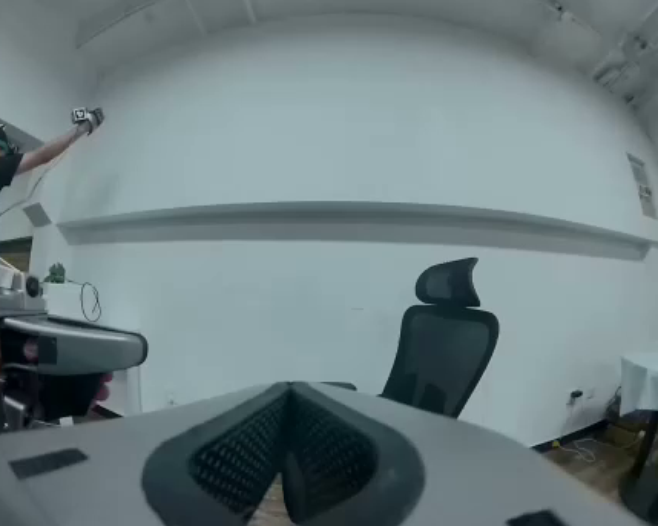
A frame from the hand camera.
distance from camera to pixel [215, 221]?
Answer: Depth: 115.5 cm.
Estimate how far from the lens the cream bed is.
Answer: I don't see a cream bed.
Is there a chair in this image? (Y/N)
Answer: Y
What is the distance between the camera and pixel [131, 121]?
Answer: Close to 108.1 cm.
